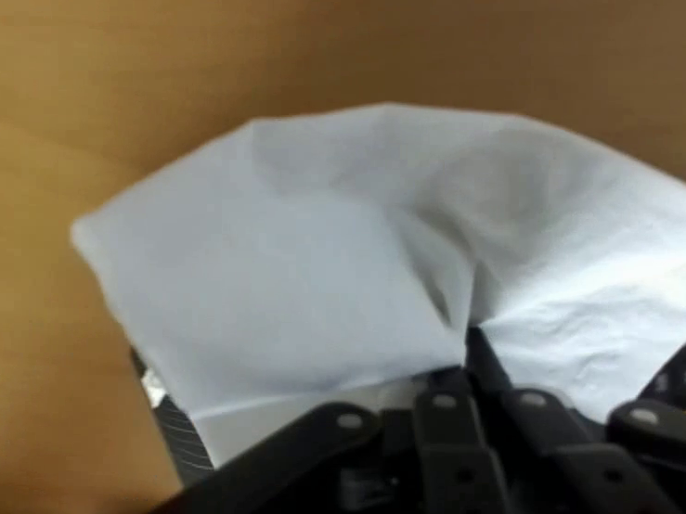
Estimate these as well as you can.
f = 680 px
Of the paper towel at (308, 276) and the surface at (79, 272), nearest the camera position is the paper towel at (308, 276).
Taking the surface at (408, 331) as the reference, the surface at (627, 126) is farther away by 27 mm.
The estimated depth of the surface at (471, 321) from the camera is 159 mm.
